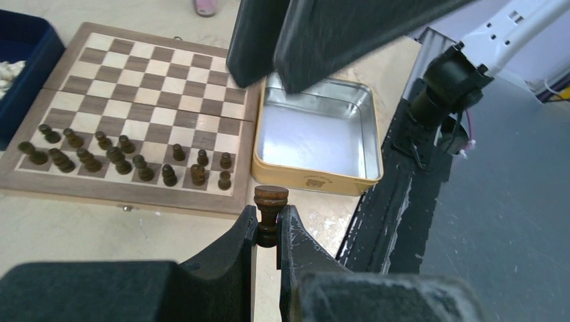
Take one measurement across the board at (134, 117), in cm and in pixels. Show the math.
Actual size ≈ 28.6 cm
Opposite edges: (34, 104), (254, 134)
Size in pixels = sqrt((254 - 34)^2 + (134 - 104)^2) = 222 px
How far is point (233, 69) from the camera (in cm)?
10.8
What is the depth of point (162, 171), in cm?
36.8
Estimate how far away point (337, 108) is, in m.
0.513
